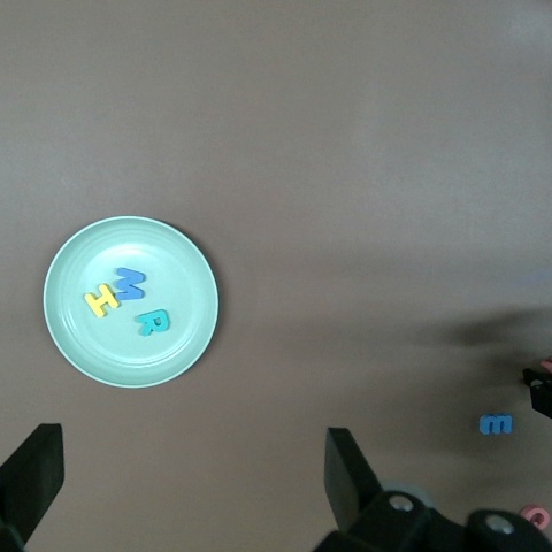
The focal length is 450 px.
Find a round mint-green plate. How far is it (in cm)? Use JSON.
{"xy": [146, 339], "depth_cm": 53.3}
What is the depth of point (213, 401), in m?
0.552
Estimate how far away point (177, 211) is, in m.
0.519
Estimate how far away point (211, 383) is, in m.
0.549
